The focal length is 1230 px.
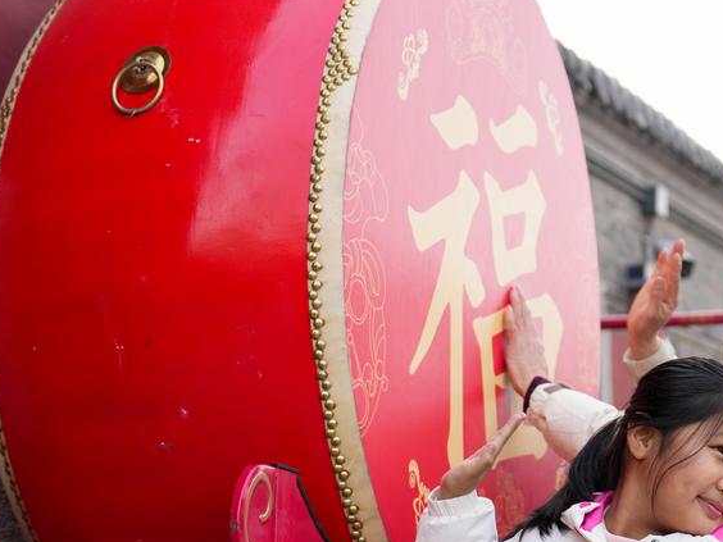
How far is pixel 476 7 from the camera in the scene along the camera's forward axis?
2.00 m

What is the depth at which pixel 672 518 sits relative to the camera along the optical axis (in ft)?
4.57

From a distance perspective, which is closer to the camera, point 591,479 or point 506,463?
point 591,479

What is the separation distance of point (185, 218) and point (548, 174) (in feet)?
2.98

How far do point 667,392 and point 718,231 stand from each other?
787cm

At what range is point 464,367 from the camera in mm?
1791

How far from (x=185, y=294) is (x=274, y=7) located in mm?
406

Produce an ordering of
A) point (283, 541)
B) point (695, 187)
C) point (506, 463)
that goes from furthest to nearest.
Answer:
point (695, 187) → point (506, 463) → point (283, 541)

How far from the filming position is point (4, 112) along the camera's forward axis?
5.62 ft

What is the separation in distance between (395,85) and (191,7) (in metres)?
0.29

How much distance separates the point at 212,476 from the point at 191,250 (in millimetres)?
272

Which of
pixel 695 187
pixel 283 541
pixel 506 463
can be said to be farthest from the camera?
pixel 695 187

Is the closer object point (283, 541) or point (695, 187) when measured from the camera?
point (283, 541)

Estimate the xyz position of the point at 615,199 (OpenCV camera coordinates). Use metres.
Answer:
(1.56, -0.44, 7.49)

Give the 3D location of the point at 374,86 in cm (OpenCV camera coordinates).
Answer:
(2, -24, 162)

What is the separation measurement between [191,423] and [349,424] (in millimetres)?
188

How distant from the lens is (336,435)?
57.6 inches

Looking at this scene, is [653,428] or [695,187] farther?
[695,187]

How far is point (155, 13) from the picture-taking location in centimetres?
165

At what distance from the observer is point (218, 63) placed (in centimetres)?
158

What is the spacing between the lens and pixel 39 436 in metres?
1.57

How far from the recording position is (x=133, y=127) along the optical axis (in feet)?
5.14

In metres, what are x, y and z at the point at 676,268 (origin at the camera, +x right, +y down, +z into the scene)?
(0.55, 0.00, 2.14)
